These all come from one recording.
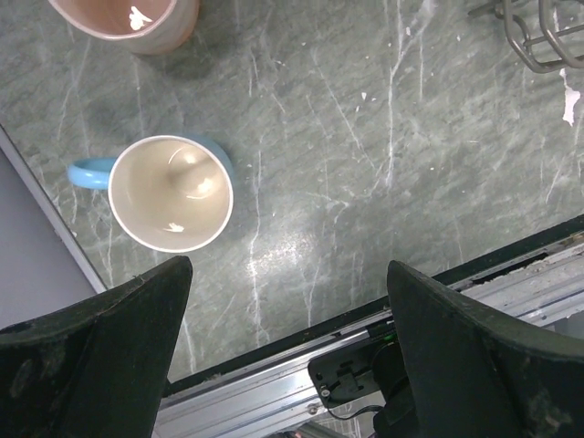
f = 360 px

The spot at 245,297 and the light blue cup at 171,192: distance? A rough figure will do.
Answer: 134 millimeters
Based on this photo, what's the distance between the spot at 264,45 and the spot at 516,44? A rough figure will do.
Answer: 226 millimeters
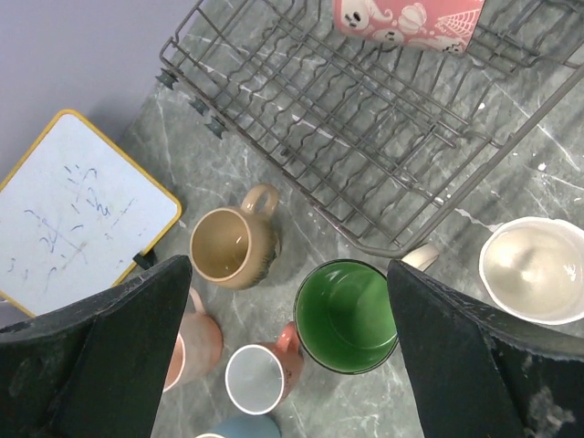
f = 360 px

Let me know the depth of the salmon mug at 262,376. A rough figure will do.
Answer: 425 millimeters
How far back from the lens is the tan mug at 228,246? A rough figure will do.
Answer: 477 millimeters
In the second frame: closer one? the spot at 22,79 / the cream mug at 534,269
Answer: the cream mug at 534,269
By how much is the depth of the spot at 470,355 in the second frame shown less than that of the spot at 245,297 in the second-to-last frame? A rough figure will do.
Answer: 299 millimeters
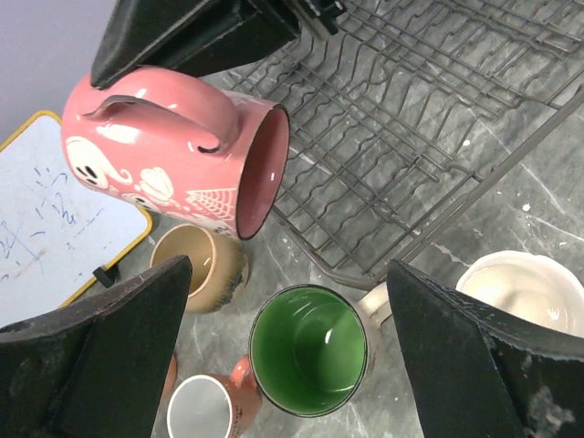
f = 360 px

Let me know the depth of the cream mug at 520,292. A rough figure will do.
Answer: 331 millimeters
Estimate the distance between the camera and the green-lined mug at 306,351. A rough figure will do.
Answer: 385 millimeters
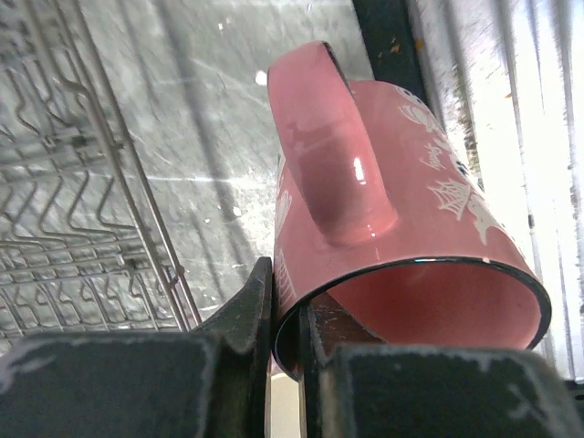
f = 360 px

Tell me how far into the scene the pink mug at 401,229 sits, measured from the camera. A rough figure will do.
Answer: 96 millimeters
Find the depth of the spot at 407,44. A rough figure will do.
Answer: 234 millimeters
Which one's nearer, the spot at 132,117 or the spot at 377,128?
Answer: the spot at 377,128
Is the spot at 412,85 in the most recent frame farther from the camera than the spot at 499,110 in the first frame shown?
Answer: no
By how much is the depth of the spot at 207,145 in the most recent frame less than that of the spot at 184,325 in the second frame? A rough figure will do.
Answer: 153 millimeters
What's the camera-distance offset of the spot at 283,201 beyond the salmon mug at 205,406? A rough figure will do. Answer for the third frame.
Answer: 89 millimeters
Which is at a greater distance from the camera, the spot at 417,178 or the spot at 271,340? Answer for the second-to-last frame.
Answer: the spot at 417,178
